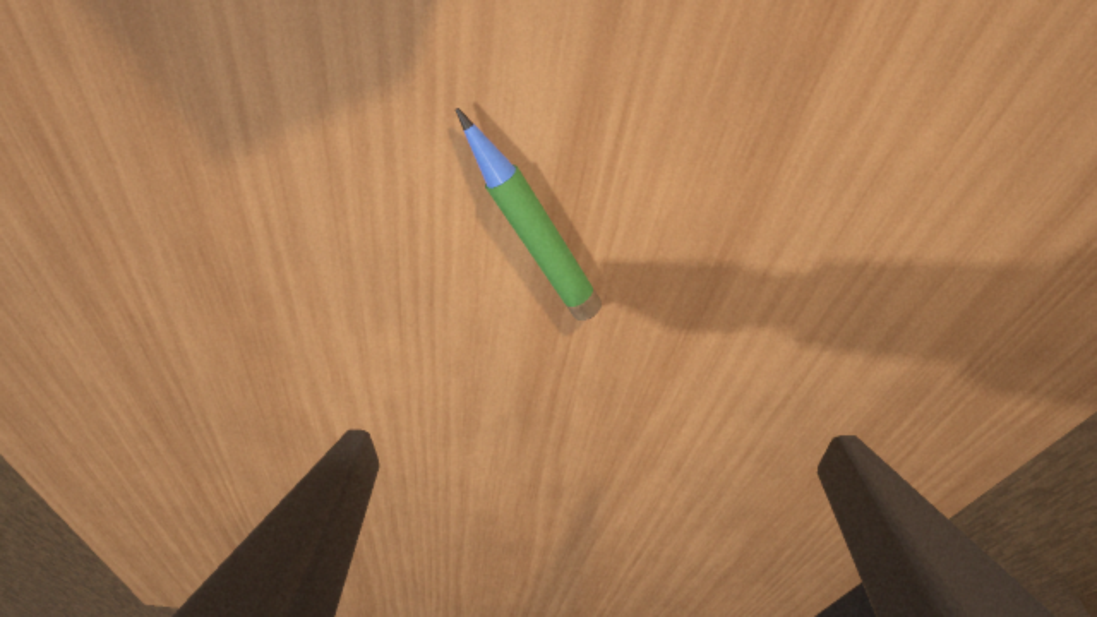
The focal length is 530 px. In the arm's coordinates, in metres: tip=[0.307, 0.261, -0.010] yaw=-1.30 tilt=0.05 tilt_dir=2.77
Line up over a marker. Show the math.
Marker: pixel (532, 223)
Going straight down, the gripper lands at: (593, 248)
Error right in the picture ≈ -0.021 m
Error up in the picture ≈ 0.017 m
Picture right, in the arm's axes = (cos(yaw), sin(yaw)) = (cos(-1.30), sin(-1.30)) = (0.267, -0.964)
Picture up, in the arm's axes = (-sin(yaw), cos(yaw)) = (0.964, 0.267)
Move = error right × picture right + error up × picture up = -0.021 × (0.267, -0.964) + 0.017 × (0.964, 0.267) = (0.011, 0.025) m
Goal = tip + move = (0.307, 0.261) + (0.011, 0.025) = (0.318, 0.286) m
Length of the move = √(0.011² + 0.025²) = 0.027 m
Lined up already (within 0.02 m)? 0.027 ≥ 0.02, so no
